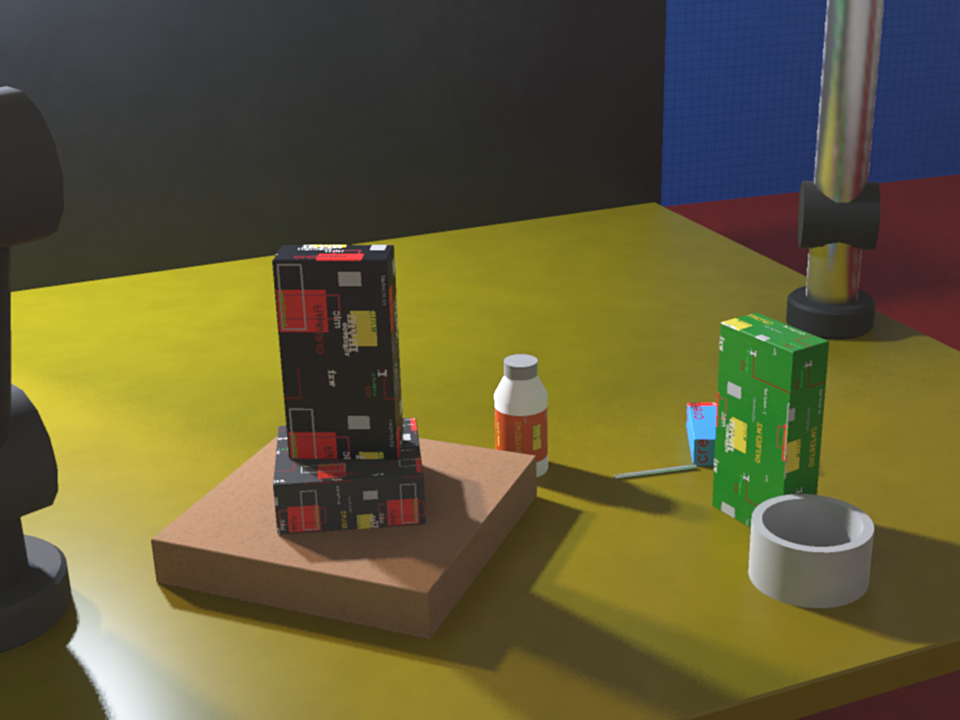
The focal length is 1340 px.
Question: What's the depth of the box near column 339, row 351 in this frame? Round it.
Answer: about 41 inches

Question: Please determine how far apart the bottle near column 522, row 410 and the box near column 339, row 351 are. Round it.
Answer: about 9 inches

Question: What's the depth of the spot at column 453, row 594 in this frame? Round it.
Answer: about 40 inches

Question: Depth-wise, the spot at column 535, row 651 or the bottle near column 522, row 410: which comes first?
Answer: the spot at column 535, row 651

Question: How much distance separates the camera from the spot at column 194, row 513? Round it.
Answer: about 43 inches

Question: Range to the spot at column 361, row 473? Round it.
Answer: about 41 inches

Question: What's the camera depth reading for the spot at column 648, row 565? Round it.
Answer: about 42 inches

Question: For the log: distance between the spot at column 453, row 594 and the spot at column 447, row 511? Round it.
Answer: about 3 inches

